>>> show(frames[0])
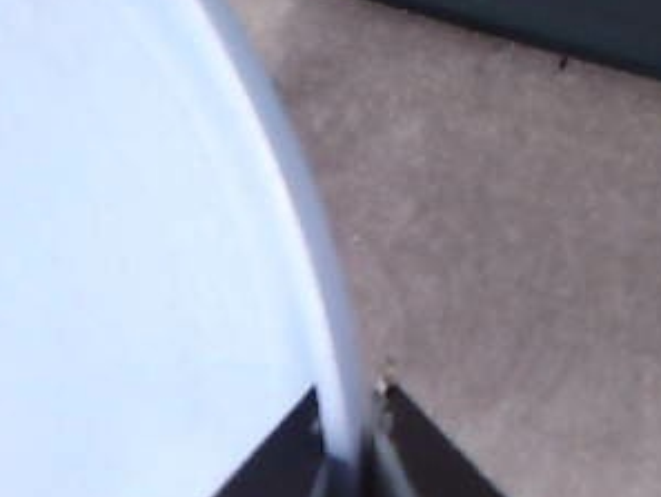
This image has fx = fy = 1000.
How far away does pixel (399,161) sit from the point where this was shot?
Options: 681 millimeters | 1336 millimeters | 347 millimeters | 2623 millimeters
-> 347 millimeters
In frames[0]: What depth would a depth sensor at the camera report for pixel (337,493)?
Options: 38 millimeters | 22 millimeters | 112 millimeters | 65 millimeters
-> 112 millimeters
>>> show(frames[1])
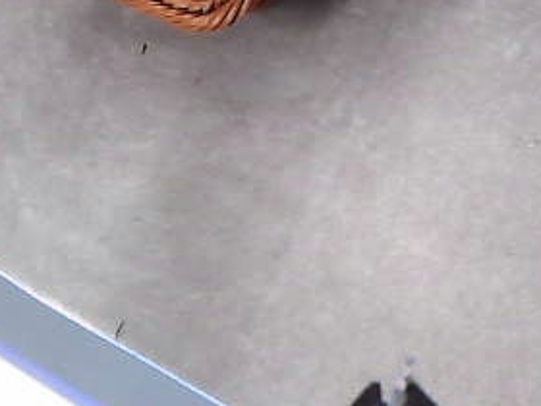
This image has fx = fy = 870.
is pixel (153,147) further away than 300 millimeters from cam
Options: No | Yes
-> Yes
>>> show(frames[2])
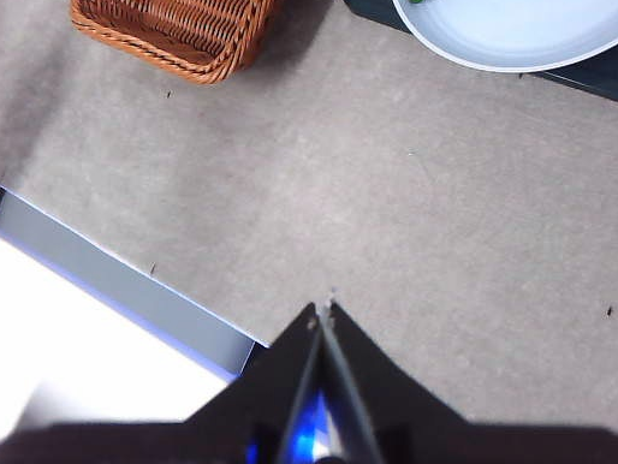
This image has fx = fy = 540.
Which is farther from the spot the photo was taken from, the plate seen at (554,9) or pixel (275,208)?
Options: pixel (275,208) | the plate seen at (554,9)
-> pixel (275,208)
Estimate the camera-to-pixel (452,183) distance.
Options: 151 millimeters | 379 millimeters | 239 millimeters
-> 379 millimeters
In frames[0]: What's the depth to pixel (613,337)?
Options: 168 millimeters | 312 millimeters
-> 312 millimeters
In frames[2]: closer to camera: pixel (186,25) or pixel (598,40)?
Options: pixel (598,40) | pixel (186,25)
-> pixel (598,40)
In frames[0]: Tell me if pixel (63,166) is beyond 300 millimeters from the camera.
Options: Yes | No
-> No
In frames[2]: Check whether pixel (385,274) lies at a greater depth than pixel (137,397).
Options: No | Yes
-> No
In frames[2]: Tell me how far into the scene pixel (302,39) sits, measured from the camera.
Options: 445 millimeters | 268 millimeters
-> 445 millimeters
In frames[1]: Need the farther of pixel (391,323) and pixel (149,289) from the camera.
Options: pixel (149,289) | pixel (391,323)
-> pixel (149,289)
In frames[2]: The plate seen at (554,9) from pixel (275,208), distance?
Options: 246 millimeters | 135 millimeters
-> 246 millimeters
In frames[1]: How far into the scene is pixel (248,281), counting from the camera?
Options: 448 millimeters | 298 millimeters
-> 448 millimeters
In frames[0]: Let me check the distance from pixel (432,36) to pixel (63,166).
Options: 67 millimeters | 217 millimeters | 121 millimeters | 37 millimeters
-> 217 millimeters
